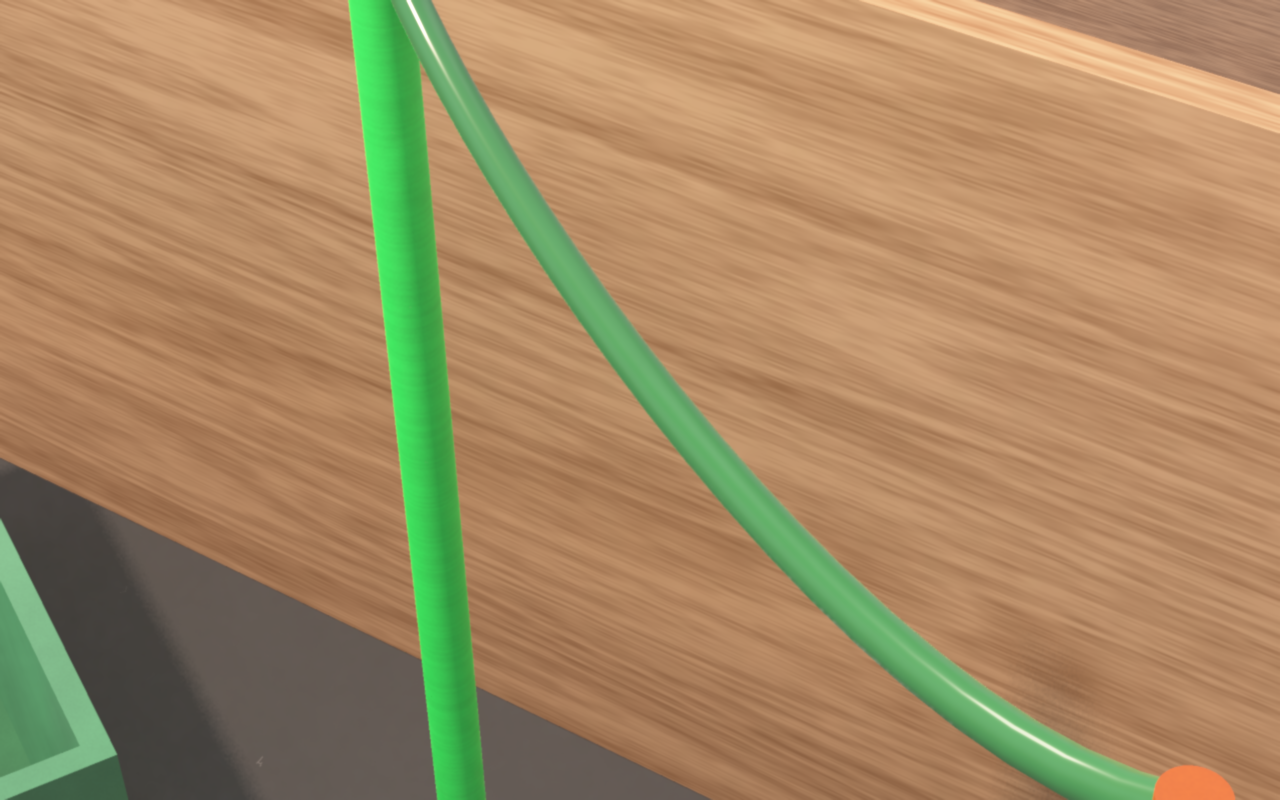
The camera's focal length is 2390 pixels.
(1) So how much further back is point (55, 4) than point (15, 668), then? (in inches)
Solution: 7.5 inches
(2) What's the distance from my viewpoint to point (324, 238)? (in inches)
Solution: 41.3 inches
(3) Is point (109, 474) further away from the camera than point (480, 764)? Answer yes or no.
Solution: yes
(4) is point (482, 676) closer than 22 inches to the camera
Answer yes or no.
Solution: no
